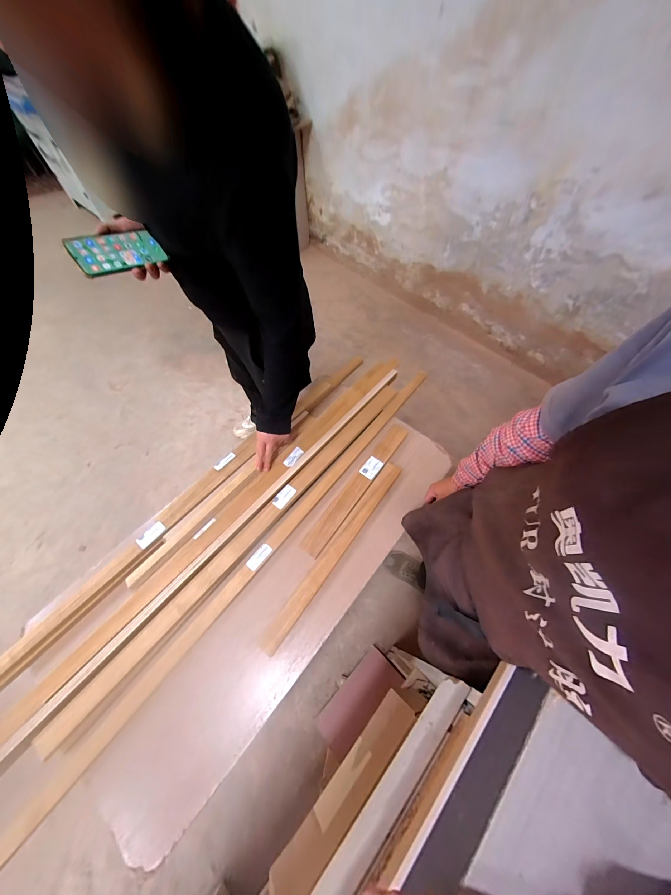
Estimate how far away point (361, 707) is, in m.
0.950
